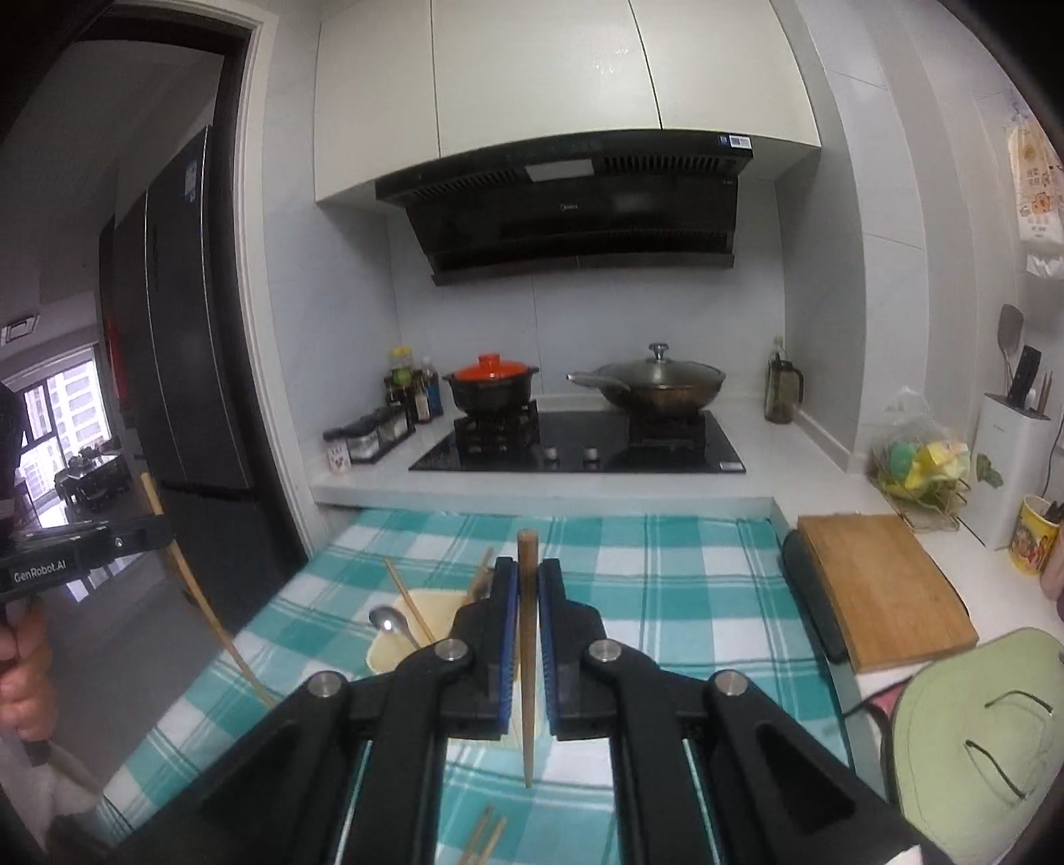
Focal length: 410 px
Q1. Judging by the image, how wide do you think the red-lidded pot located at (497, 386) is? In cm, please. Return JSON.
A1. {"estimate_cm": 19.7}

